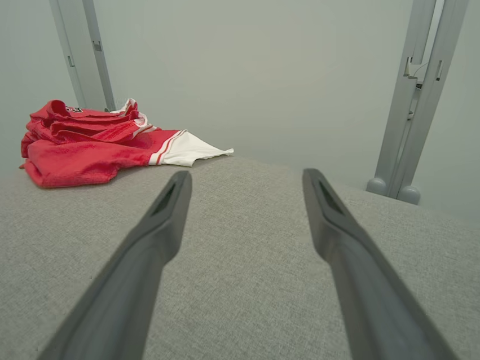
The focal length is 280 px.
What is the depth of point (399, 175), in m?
0.598
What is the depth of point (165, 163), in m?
0.421
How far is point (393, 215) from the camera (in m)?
0.314
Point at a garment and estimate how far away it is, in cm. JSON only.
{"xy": [95, 146], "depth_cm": 39.9}
